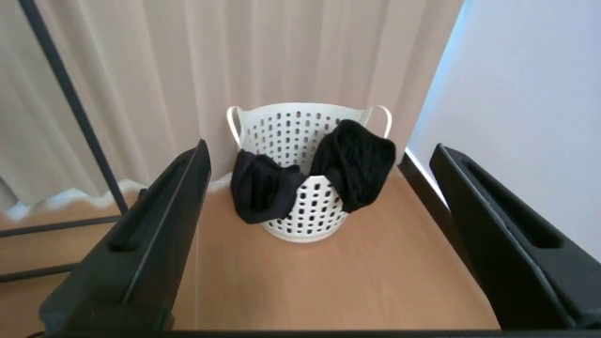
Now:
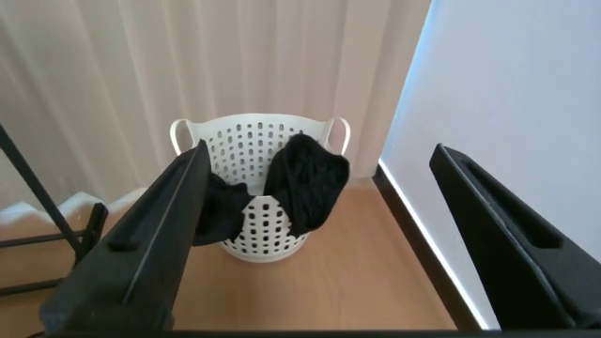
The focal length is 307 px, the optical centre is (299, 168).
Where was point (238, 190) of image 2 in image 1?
[293, 170]
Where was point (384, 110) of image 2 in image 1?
[415, 100]
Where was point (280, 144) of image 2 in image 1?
[316, 132]
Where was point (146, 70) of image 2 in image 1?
[201, 61]
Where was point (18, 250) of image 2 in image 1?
[73, 231]
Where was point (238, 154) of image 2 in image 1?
[277, 142]
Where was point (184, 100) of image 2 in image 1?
[230, 90]
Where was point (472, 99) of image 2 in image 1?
[507, 87]
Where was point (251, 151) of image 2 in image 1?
[288, 139]
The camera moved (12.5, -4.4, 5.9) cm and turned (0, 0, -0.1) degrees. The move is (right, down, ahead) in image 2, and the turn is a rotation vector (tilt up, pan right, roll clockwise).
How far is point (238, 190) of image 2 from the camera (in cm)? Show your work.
Same point in image 1: (293, 170)
Lens distortion: small
Without the rotation = (293, 170) rotated by (0, 0, 0.1) degrees = (293, 170)
Shift in x = 293 - 238 = 55 px
Pixels from centre = 293 - 299 = -6 px
Depth = (focal length · move right - pixels from centre · move ahead) / shift = (307 · 12.5 - (-6) · 5.9) / 55 = (3837.5 - (-35.4)) / 55 = 3872.9 / 55 = 70.4 cm
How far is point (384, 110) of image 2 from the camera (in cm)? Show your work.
Same point in image 1: (415, 100)
Lens distortion: small
Without the rotation = (415, 100) rotated by (0, 0, 0.1) degrees = (415, 100)
Shift in x = 415 - 384 = 31 px
Pixels from centre = 415 - 299 = 116 px
Depth = (focal length · move right - pixels from centre · move ahead) / shift = (307 · 12.5 - 116 · 5.9) / 31 = (3837.5 - 684.4) / 31 = 3153.1 / 31 = 101.7 cm
